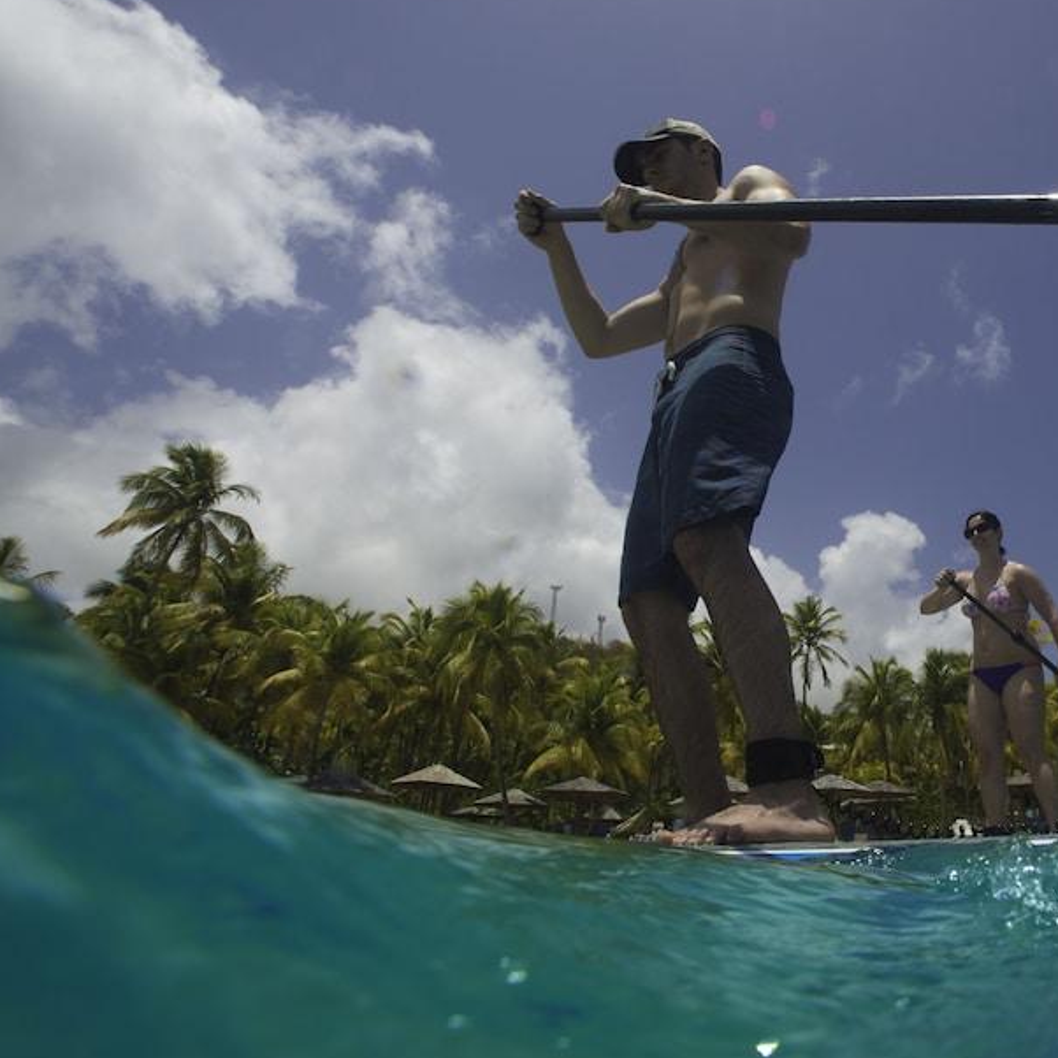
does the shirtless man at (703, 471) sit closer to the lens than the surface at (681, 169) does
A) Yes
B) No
A
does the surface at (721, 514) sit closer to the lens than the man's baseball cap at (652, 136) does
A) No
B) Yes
B
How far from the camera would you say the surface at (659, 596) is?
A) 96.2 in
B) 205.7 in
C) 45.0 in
A
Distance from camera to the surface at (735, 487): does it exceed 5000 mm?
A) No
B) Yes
A
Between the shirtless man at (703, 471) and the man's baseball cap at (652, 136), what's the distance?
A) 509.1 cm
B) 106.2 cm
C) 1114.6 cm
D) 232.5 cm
B
